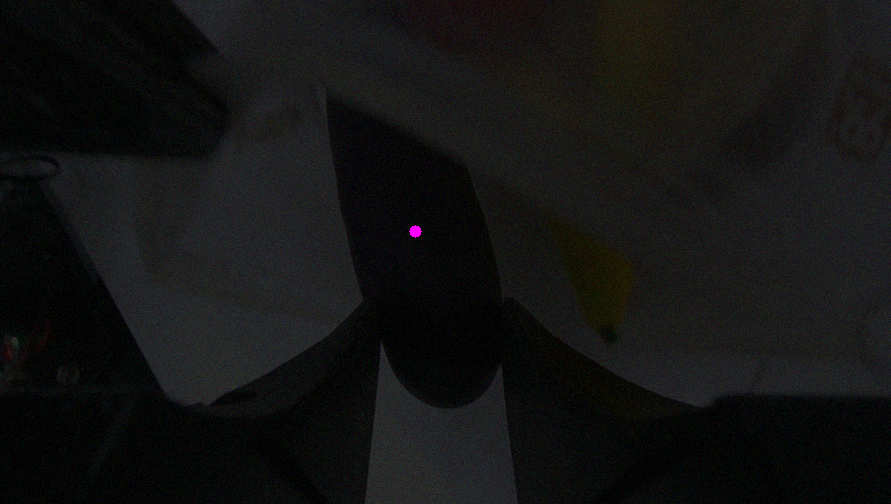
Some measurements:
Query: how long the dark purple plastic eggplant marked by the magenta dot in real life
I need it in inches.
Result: I'd guess 4 inches.
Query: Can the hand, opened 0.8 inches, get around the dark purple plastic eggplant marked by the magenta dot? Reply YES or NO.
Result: NO
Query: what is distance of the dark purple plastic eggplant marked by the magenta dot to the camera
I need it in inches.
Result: 5 inches from the camera.
